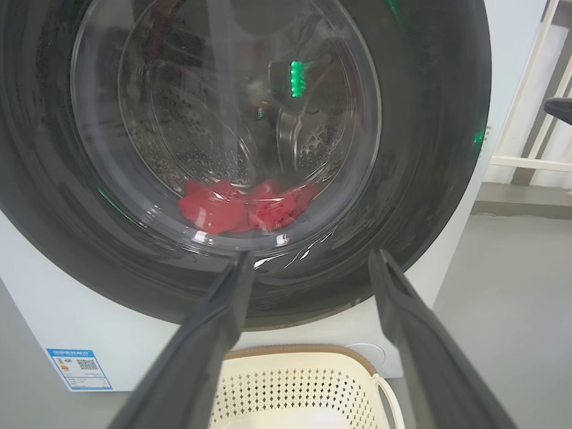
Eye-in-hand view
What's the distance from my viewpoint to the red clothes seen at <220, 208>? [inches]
Approximately 15.9 inches
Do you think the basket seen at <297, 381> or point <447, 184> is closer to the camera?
Point <447, 184>
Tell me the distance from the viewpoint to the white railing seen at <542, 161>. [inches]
Approximately 46.1 inches
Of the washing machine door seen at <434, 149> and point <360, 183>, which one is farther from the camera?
Point <360, 183>
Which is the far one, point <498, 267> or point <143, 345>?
Point <498, 267>
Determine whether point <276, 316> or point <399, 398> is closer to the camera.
Point <276, 316>
